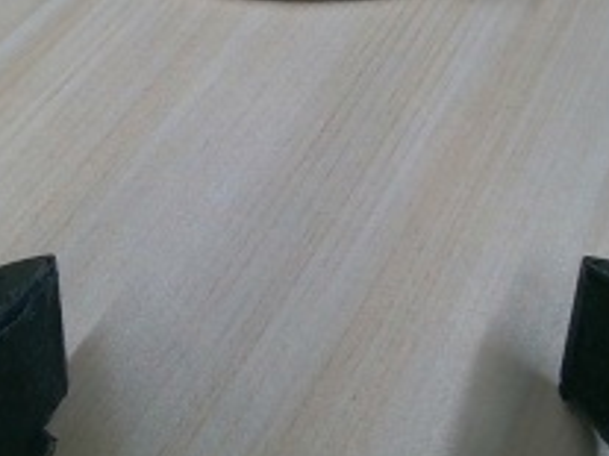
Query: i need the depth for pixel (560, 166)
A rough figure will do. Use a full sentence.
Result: The camera sees pixel (560, 166) at a depth of 0.13 meters.
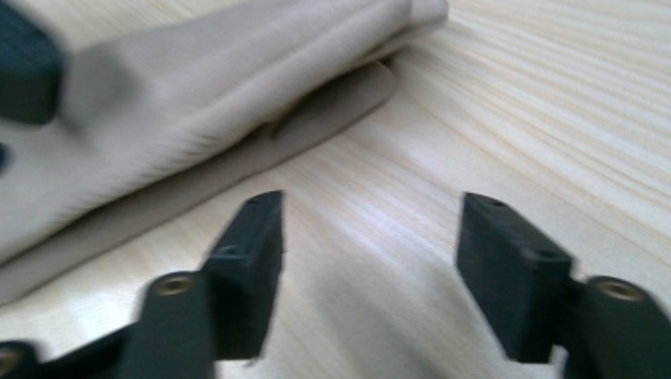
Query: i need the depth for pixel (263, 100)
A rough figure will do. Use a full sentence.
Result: The camera sees pixel (263, 100) at a depth of 0.13 meters.
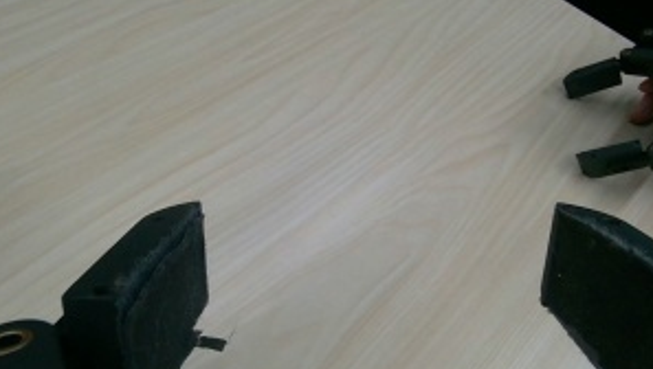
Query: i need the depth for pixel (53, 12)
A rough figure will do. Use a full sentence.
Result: The camera sees pixel (53, 12) at a depth of 0.37 meters.
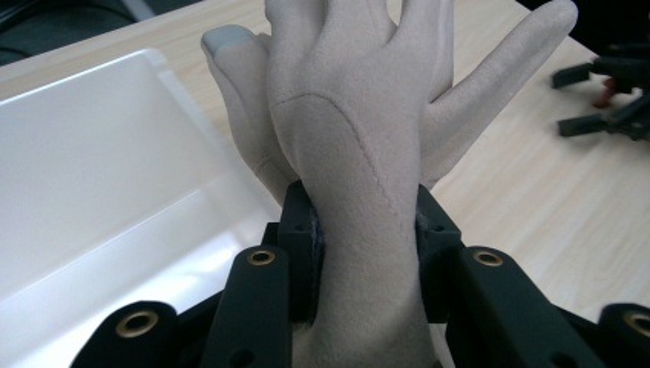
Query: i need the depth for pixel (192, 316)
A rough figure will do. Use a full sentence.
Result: The camera sees pixel (192, 316) at a depth of 0.06 meters.
